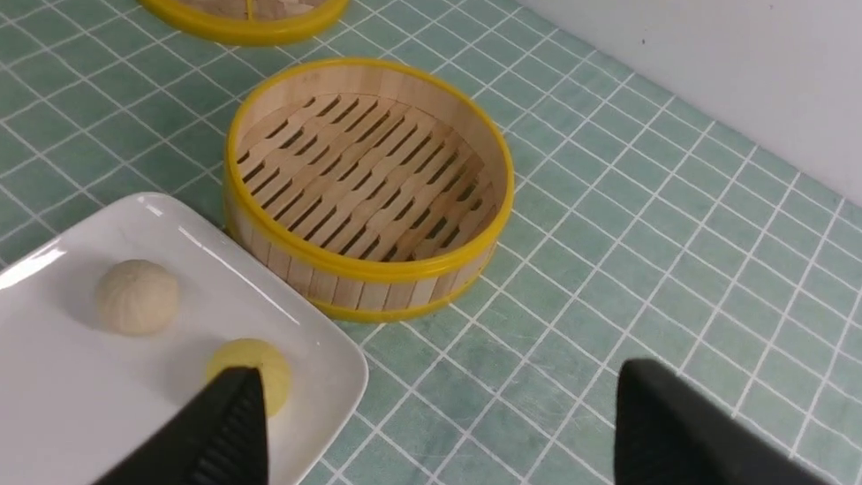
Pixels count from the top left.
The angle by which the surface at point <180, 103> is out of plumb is 90 deg.
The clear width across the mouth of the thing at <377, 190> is 21.7 centimetres.
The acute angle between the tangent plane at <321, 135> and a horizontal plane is 1 deg.
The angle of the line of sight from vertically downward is 41 deg.
